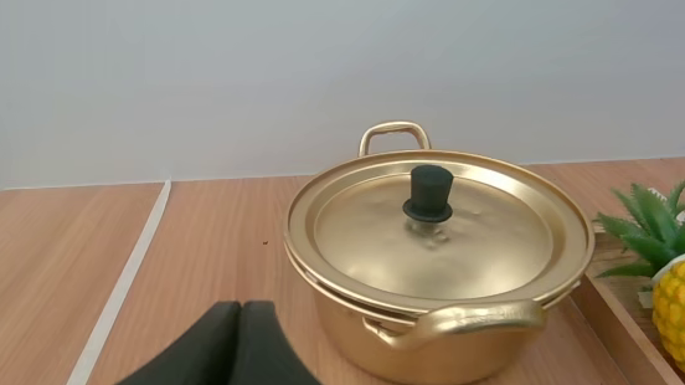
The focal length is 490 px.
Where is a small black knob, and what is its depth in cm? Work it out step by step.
Pixel: (432, 180)
Edge pixels: (428, 165), (428, 221)
Apparent span = 221 − 165 = 56 px
Physical span ≈ 3.2 cm
Distance from the camera = focal length × physical span / apparent span = 490 × 3.2 / 56 = 28.0 cm
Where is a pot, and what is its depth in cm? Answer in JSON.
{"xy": [434, 256], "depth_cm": 25.3}
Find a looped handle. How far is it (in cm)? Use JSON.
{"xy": [393, 126], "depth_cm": 36.2}
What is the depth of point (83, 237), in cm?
42.0
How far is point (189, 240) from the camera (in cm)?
40.9
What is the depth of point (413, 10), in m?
0.410
